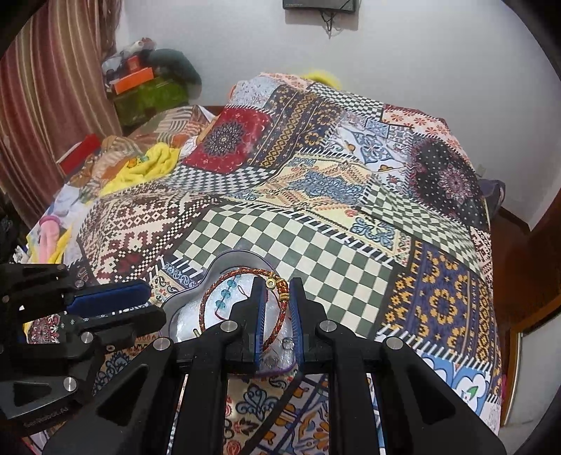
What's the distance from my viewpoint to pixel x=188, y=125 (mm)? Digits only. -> 828
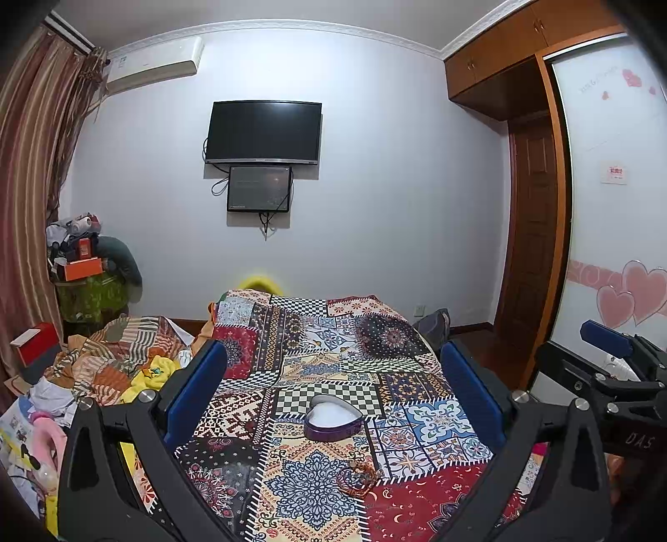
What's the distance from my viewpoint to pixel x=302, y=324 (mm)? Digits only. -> 915
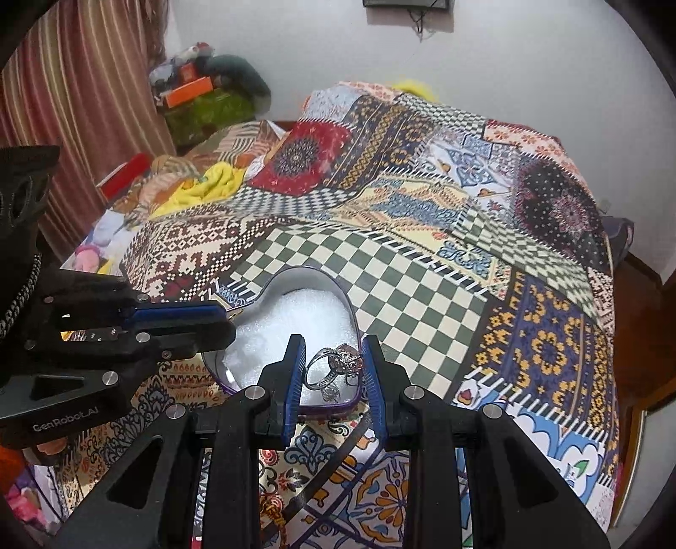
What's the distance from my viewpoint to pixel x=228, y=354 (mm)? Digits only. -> 153
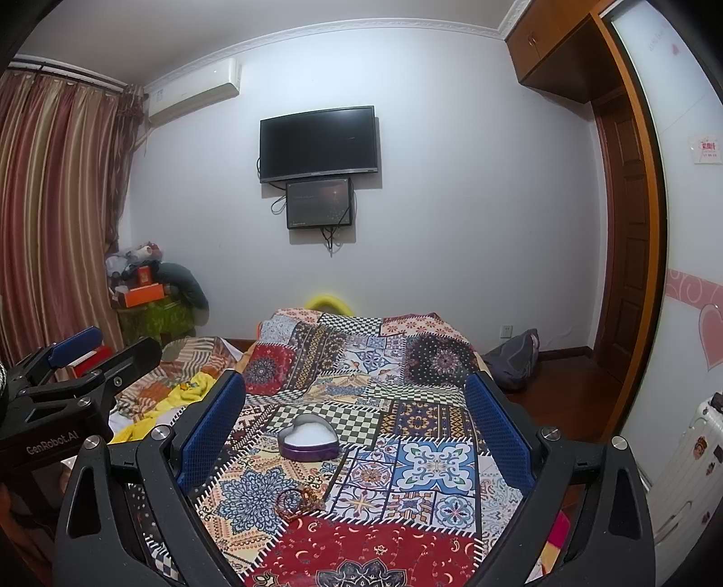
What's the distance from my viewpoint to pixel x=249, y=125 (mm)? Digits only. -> 1538
